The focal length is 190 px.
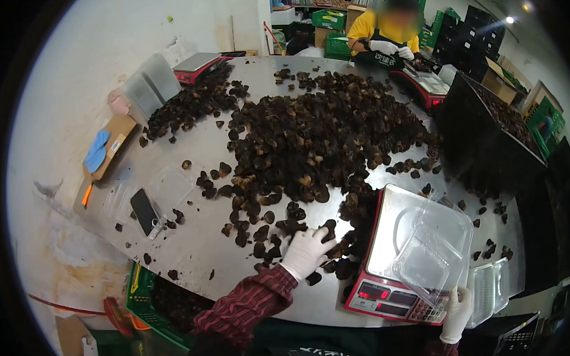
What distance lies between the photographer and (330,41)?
1972 millimetres

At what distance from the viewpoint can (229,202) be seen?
0.54 m

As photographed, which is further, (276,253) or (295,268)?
(276,253)

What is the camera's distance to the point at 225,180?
0.58 m

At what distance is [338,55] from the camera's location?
199.1 cm

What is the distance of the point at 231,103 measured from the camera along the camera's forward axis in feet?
2.54

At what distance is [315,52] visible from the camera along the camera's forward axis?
219.7 cm

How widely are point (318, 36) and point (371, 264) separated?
297.5cm

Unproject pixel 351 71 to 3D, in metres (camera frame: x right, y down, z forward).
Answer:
(0.426, -0.725, 1.090)

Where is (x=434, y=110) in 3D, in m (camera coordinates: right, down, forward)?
(0.759, -0.372, 0.724)

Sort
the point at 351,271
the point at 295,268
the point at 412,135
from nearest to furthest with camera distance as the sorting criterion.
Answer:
the point at 295,268 → the point at 351,271 → the point at 412,135

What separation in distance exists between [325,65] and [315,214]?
0.89 m

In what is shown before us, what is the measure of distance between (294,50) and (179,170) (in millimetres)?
2826

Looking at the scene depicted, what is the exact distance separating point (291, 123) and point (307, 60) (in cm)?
66.2

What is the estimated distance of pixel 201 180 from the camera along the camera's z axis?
0.57 metres

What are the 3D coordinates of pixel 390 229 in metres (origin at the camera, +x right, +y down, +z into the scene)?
(0.228, 0.110, 0.361)

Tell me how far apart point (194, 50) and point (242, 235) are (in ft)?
7.10

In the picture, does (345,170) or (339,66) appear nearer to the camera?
(345,170)

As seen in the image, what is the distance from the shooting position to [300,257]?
0.37m

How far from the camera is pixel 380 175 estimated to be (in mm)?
563

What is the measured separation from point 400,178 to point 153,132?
1086 millimetres

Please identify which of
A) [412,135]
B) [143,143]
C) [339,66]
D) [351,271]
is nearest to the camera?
[351,271]

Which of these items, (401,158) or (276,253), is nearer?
(276,253)
